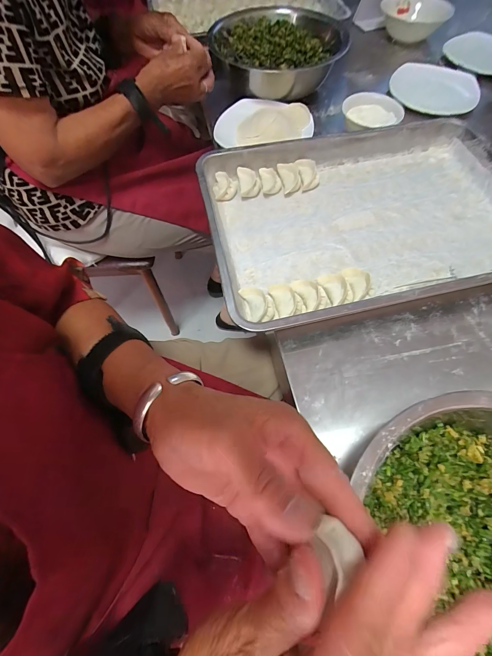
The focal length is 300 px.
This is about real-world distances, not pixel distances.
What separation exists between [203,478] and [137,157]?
1.992ft

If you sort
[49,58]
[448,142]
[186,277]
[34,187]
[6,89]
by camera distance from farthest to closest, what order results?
[186,277]
[448,142]
[34,187]
[49,58]
[6,89]

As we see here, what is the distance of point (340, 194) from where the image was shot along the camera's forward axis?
52.8cm

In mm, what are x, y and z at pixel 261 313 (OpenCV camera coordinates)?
(21, -19, 390)

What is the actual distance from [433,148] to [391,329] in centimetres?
42.0

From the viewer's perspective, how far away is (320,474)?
0.16m

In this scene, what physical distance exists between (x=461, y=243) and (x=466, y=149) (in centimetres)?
22.1

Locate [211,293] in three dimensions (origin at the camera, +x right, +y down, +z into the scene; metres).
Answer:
(-0.127, -0.129, 1.108)

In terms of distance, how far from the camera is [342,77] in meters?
0.85

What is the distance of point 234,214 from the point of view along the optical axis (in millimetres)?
496

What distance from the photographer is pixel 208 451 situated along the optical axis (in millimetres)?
150

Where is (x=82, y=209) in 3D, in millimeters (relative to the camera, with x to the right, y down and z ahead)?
(-301, -219, 546)

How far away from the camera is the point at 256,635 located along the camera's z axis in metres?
0.13

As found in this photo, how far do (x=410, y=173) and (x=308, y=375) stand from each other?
0.46 m

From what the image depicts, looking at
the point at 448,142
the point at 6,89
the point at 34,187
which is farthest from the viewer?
the point at 448,142

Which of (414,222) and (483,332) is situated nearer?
(483,332)

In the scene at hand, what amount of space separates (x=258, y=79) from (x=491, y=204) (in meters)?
0.50

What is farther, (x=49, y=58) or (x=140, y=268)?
(x=140, y=268)

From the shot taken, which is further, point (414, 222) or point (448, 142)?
point (448, 142)

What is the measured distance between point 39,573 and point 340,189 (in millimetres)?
599

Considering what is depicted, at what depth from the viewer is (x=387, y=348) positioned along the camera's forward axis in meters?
0.39

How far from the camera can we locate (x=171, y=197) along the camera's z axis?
60.3cm

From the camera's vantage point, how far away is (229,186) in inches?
19.76
